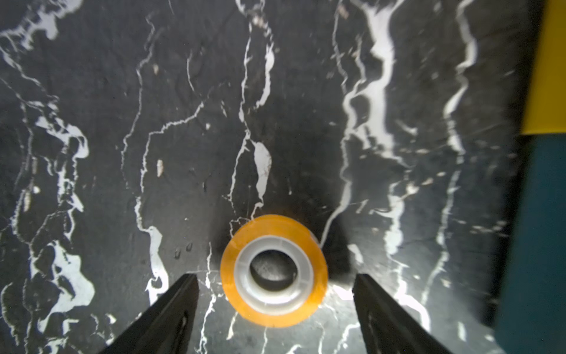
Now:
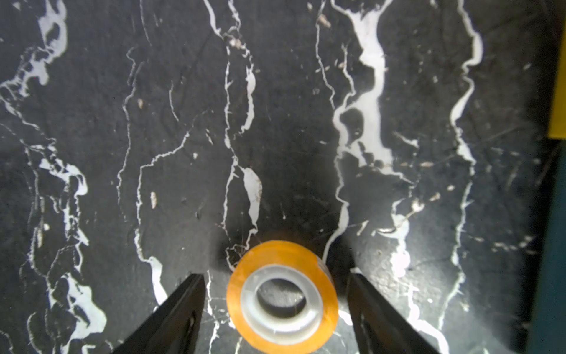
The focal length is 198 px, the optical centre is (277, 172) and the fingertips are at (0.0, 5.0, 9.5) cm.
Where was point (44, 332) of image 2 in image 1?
[20, 305]
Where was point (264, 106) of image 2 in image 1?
[280, 84]
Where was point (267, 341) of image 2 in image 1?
[257, 312]
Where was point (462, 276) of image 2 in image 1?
[446, 255]
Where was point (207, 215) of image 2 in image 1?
[214, 186]
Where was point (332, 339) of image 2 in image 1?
[325, 312]
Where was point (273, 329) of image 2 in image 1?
[264, 302]
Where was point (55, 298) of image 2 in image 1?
[38, 268]
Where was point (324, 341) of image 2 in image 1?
[312, 311]
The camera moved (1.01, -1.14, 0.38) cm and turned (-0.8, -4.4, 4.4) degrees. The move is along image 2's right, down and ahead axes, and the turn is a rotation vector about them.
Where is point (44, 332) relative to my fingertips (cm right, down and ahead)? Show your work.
Same point in image 1: (20, 305)
Lens distortion: small
Without the rotation = (20, 305) rotated by (0.8, 4.4, -4.4) degrees = (69, 307)
Shift in x = 69 − 44 = 25 px
Pixels from centre = 69 − 277 = -208 px
Depth = (focal length × move right − pixels from centre × move ahead) / shift = (198 × 1.01 − (-208) × 0.38) / 25 = (199.98 − (-79.04)) / 25 = 279.02 / 25 = 11.2 cm
Right of the camera ≈ -13.2 cm
Down from the camera ≈ 8.5 cm
From the fingertips = (right, down, depth) − fingertips = (-13.2, 8.5, 11.2) − (0.0, 5.0, 9.5) = (-13.2, 3.5, 1.7) cm
Between the fingers? no
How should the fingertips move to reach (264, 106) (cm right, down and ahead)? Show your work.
Same point in image 1: (280, 84)
Lens distortion: small
Without the rotation = (280, 84) rotated by (0.8, 4.4, -4.4) degrees = (288, 80)
Shift in y = 80 − 106 = -26 px
Pixels from centre = 80 − 172 = -92 px
Depth = (focal length × move down − pixels from centre × move ahead) / shift = (198 × (-1.14) − (-92) × 0.38) / (-26) = (-225.72 − (-34.96)) / (-26) = -190.76 / (-26) = 7.3 cm
Right of the camera = (x − centre x) × depth / focal length = (264 − 277) × 7.3 / 198 = -0.5 cm
Down from the camera = (y − centre y) × depth / focal length = (106 − 172) × 7.3 / 198 = -2.4 cm
From the fingertips = (right, down, depth) − fingertips = (-0.5, -2.4, 7.3) − (0.0, 5.0, 9.5) = (-0.5, -7.4, -2.2) cm
Between the fingers? no
